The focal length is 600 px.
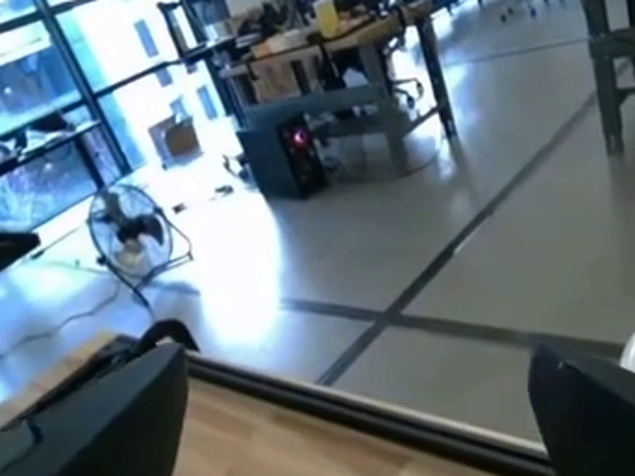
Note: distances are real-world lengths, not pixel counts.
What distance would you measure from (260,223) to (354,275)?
1.127 m

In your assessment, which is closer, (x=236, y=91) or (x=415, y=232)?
(x=415, y=232)

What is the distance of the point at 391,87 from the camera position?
3.515m

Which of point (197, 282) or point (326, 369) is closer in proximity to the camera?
point (326, 369)

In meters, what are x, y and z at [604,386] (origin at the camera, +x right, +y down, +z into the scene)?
(0.044, 0.023, 0.092)

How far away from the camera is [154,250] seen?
374.6 cm

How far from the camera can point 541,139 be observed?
10.931 feet

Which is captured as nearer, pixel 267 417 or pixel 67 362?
pixel 267 417

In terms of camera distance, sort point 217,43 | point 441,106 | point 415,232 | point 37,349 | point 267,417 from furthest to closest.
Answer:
point 217,43, point 441,106, point 37,349, point 415,232, point 267,417

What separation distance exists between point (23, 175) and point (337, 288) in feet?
10.185

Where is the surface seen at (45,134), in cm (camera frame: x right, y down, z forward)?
(-213.2, -80.7, 474.4)

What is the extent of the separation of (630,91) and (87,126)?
3901 mm

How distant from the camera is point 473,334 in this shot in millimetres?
2047

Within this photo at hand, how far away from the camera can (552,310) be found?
2.022 meters

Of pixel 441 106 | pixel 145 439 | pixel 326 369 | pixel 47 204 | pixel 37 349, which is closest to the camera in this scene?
pixel 145 439

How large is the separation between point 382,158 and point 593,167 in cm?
140.1

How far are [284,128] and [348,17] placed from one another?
0.729m

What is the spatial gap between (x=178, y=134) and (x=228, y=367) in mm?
4645

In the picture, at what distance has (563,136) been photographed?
3.285 m

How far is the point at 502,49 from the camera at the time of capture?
5.131 meters

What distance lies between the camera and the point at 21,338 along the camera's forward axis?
333.2cm

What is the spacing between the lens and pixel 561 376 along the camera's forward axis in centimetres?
10.7

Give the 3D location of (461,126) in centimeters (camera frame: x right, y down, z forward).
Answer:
(92.9, -71.0, 392.7)
